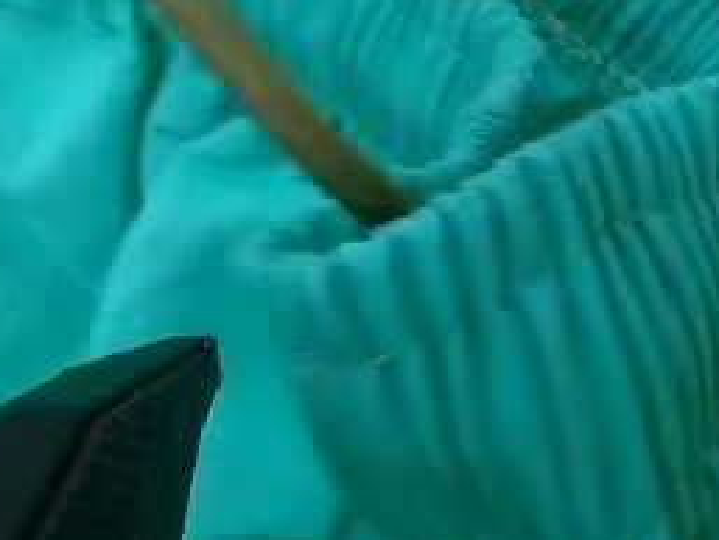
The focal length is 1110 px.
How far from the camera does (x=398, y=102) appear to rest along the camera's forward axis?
124mm

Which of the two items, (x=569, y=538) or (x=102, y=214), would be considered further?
(x=102, y=214)

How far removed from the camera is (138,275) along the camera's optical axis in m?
0.125

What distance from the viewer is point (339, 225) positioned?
0.326 ft

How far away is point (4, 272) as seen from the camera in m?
0.149

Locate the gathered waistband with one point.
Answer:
[549,127]

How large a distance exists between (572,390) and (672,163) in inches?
0.82

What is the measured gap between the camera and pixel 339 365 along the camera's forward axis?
91 millimetres

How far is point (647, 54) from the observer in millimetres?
128

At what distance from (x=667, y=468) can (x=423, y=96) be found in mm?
49

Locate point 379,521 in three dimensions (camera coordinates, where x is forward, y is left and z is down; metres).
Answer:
(0.103, -0.002, 0.023)

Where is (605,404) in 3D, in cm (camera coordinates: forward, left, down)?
(9.4, -2.1, 1.2)

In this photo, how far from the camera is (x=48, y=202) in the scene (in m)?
0.138

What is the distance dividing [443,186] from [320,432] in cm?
2.6

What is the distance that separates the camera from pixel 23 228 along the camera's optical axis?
0.146 metres

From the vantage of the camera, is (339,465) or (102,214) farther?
(102,214)

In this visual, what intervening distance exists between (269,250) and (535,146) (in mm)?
25
